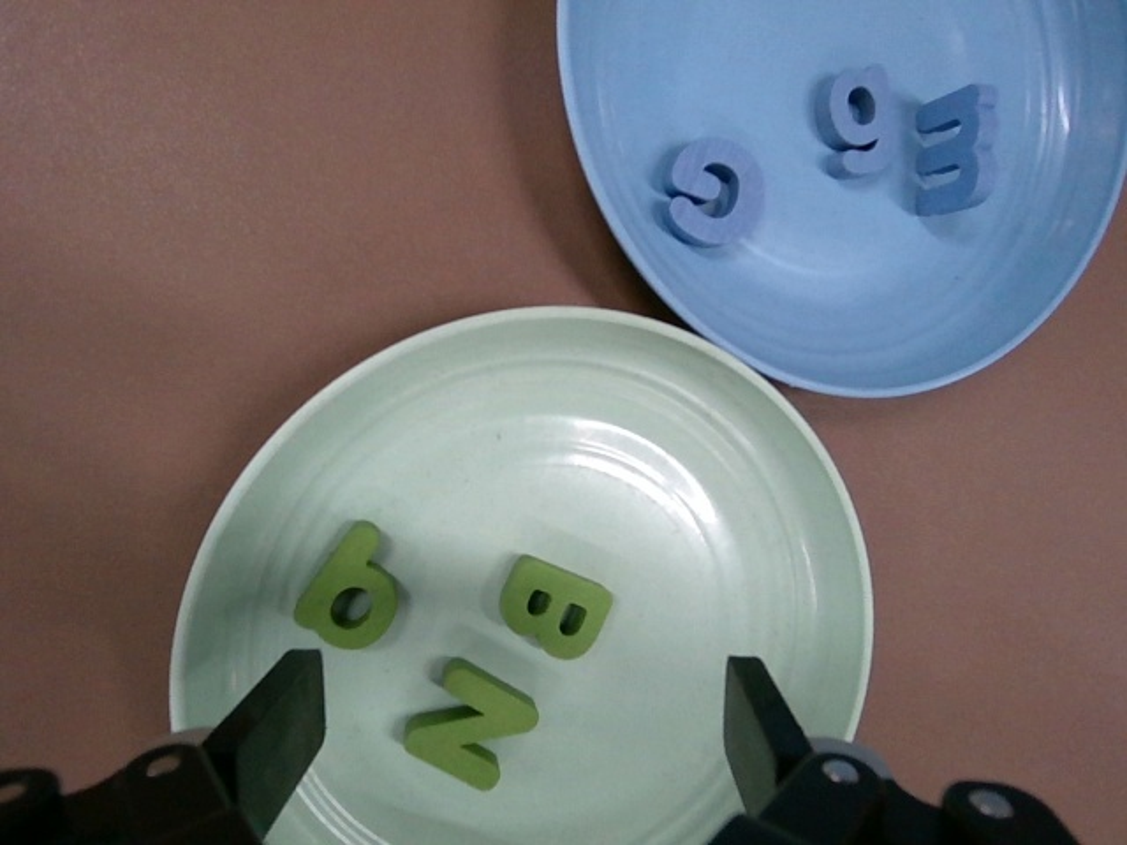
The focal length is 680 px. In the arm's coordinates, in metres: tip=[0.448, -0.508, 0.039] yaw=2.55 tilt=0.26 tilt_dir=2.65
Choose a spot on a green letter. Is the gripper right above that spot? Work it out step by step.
Green letter: at (444, 738)
Where the gripper would land: (497, 628)
Gap right in the image ≈ -0.018 m
Gap up in the image ≈ -0.028 m
Image right, in the arm's axes = (cos(yaw), sin(yaw)) = (cos(2.55), sin(2.55)) = (-0.830, 0.558)
Image up, in the arm's axes = (-sin(yaw), cos(yaw)) = (-0.558, -0.830)
Move = gap right * image right + gap up * image up = -0.018 * (-0.830, 0.558) + (-0.028) * (-0.558, -0.830) = (0.031, 0.013) m
Target = tip + move = (0.448, -0.508) + (0.031, 0.013) = (0.479, -0.495) m
Distance to move = sqrt(0.031^2 + 0.013^2) = 0.034 m
Lined up (within 0.02 m)? 0.034 >= 0.02, so no
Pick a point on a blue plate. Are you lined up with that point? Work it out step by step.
Blue plate: at (851, 294)
Where the gripper would land: (497, 628)
Gap right in the image ≈ 0.120 m
Gap up in the image ≈ 0.102 m
Image right, in the arm's axes = (cos(yaw), sin(yaw)) = (cos(2.55), sin(2.55)) = (-0.830, 0.558)
Image up, in the arm's axes = (-sin(yaw), cos(yaw)) = (-0.558, -0.830)
Move = gap right * image right + gap up * image up = 0.120 * (-0.830, 0.558) + 0.102 * (-0.558, -0.830) = (-0.157, -0.018) m
Target = tip + move = (0.448, -0.508) + (-0.157, -0.018) = (0.291, -0.526) m
Distance to move = sqrt((-0.157)^2 + (-0.018)^2) = 0.158 m
Lined up (within 0.02 m)? 0.158 >= 0.02, so no
